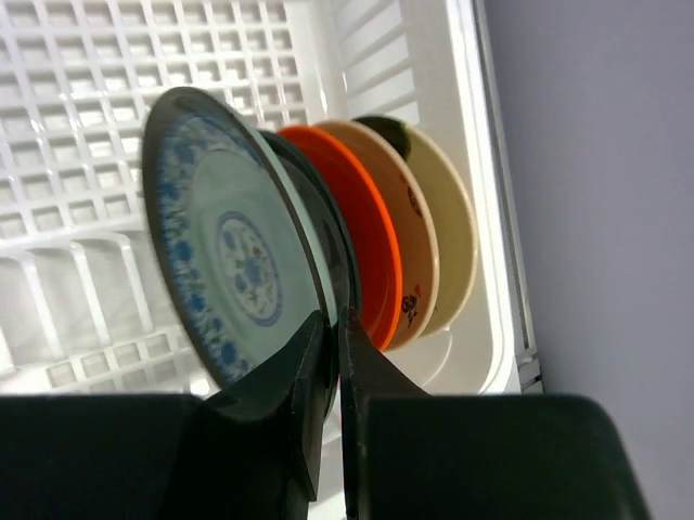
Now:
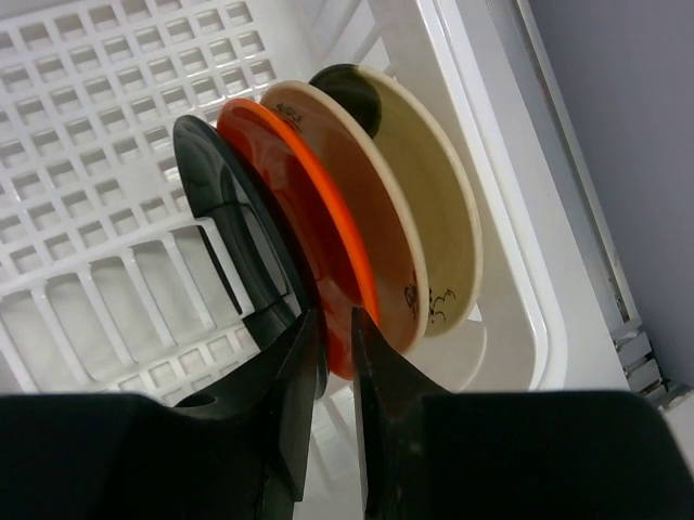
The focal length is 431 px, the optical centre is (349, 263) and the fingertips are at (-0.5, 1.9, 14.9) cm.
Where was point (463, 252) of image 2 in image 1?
[458, 278]
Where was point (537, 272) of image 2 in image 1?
[503, 298]
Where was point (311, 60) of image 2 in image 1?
[336, 94]
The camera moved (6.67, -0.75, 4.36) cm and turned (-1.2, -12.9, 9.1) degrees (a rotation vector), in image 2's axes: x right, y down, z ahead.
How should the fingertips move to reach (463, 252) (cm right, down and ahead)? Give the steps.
Match in image 1: (458, 278)
Lens distortion: small
Corrected for the turn = (458, 278) rotated by (1.2, 12.9, -9.1) degrees = (569, 243)
Parallax in x = 569 − 463 = 106 px
Pixels from centre = 569 − 349 = 220 px
Depth = (focal length × move right − pixels from centre × move ahead) ÷ parallax = (431 × 6.67 − 220 × 4.36) ÷ 106 = (2874.77 − 959.2) ÷ 106 = 1915.57 ÷ 106 = 18.1 cm
Right of the camera = (x − centre x) × depth ÷ focal length = (463 − 349) × 18.1 ÷ 431 = 4.8 cm
Down from the camera = (y − centre y) × depth ÷ focal length = (252 − 263) × 18.1 ÷ 431 = -0.5 cm
From the fingertips = (right, down, depth) − fingertips = (4.8, -0.5, 18.1) − (-0.5, 1.9, 14.9) = (5.3, -2.4, 3.2) cm
Between the fingers? no
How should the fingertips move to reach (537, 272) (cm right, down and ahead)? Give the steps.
Match in image 1: (503, 298)
Lens distortion: small
Corrected for the turn = (503, 298) rotated by (1.2, 12.9, -9.1) degrees = (627, 257)
Parallax in x = 627 − 537 = 90 px
Pixels from centre = 627 − 349 = 278 px
Depth = (focal length × move right − pixels from centre × move ahead) ÷ parallax = (431 × 6.67 − 278 × 4.36) ÷ 90 = (2874.77 − 1212.08) ÷ 90 = 1662.69 ÷ 90 = 18.5 cm
Right of the camera = (x − centre x) × depth ÷ focal length = (537 − 349) × 18.5 ÷ 431 = 8.1 cm
Down from the camera = (y − centre y) × depth ÷ focal length = (272 − 263) × 18.5 ÷ 431 = 0.4 cm
From the fingertips = (right, down, depth) − fingertips = (8.1, 0.4, 18.5) − (-0.5, 1.9, 14.9) = (8.6, -1.5, 3.6) cm
Between the fingers? no
